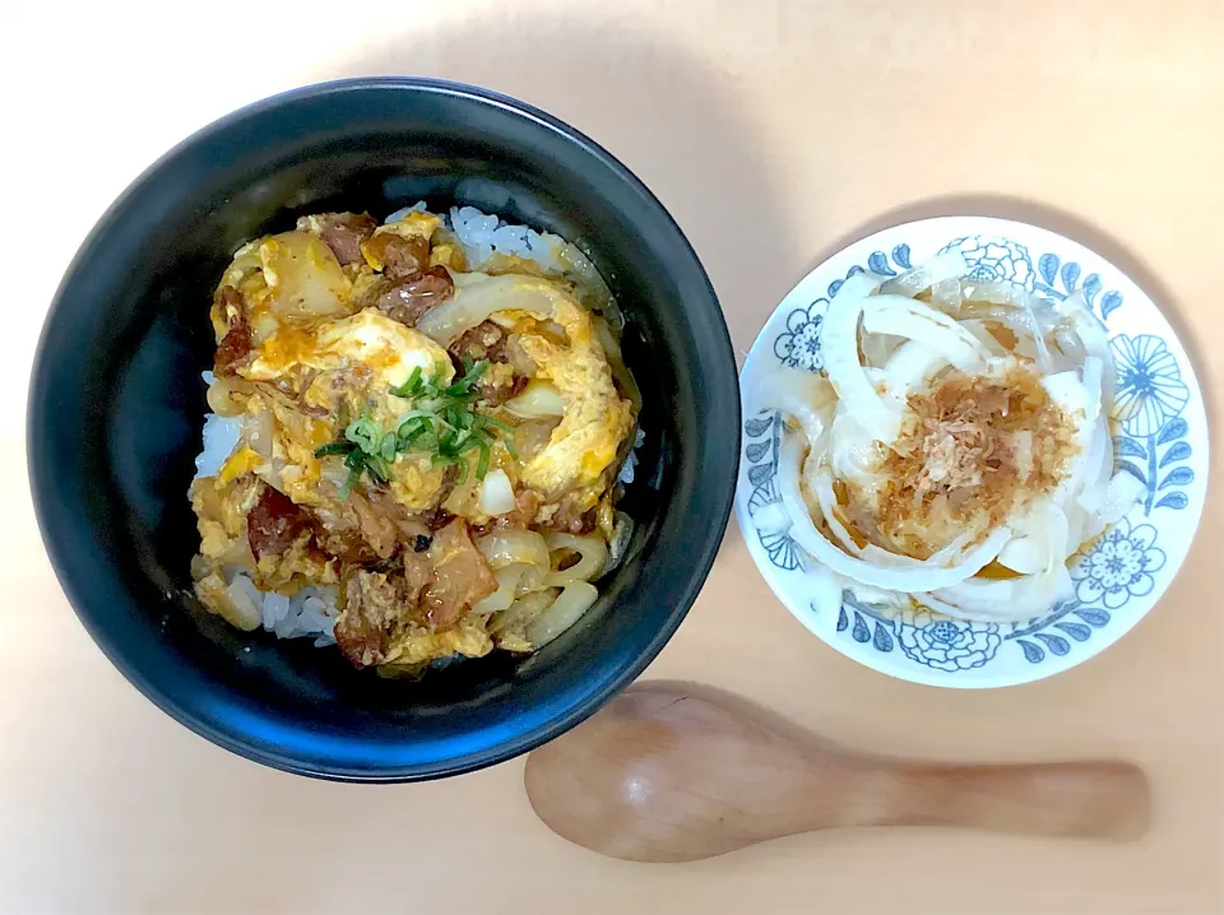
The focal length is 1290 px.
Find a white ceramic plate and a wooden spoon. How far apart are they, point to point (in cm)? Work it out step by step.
White ceramic plate: at (1137, 450), depth ~ 34.5 cm
Wooden spoon: at (791, 784), depth ~ 35.0 cm
Offset in the image plane ~ 12.9 cm
Depth offset = 35.0 - 34.5 = 0.5 cm
Straight-line distance = sqrt(offset in the image plane**2 + depth offset**2) = sqrt(12.9**2 + 0.5**2) = 12.9 cm
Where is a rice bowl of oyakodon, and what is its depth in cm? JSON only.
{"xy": [381, 431], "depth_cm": 29.8}
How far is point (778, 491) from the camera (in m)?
0.34
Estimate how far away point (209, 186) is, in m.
0.29
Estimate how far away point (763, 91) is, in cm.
34.9
